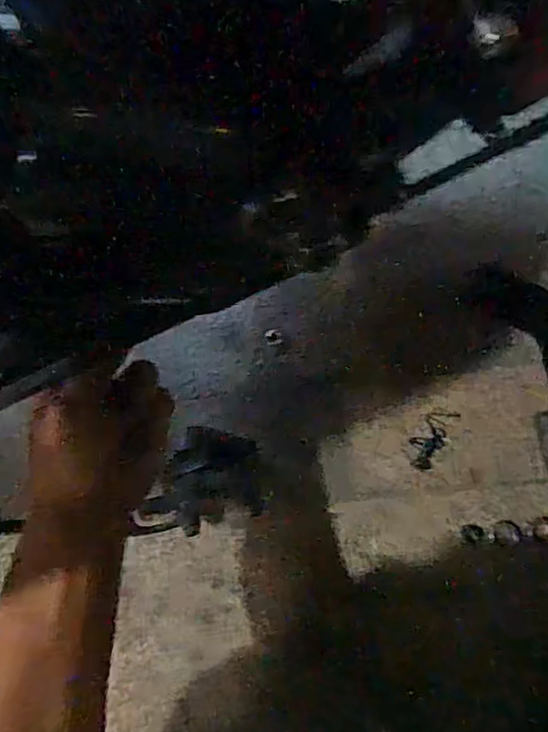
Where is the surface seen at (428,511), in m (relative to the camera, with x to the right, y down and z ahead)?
(0.130, 0.122, 0.483)

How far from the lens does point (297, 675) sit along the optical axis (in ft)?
1.599

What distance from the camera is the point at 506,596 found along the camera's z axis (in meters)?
0.465

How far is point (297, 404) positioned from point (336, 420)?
0.120ft

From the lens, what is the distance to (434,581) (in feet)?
1.560

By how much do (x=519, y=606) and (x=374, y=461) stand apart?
0.160 metres

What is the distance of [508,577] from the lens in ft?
1.534

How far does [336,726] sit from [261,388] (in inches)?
11.21

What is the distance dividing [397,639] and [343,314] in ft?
0.896

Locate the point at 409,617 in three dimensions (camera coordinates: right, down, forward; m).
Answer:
(0.112, 0.207, 0.474)

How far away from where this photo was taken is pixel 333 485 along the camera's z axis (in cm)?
50.0

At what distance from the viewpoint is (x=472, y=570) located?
0.472 metres

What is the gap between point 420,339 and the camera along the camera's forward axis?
488 mm

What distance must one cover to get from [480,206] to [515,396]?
0.519 ft

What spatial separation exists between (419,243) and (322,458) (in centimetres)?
20.0

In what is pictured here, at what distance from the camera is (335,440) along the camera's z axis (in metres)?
0.502

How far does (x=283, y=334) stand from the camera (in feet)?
1.647

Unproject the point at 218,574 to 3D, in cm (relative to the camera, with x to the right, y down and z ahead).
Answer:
(-4.9, 18.1, 50.1)
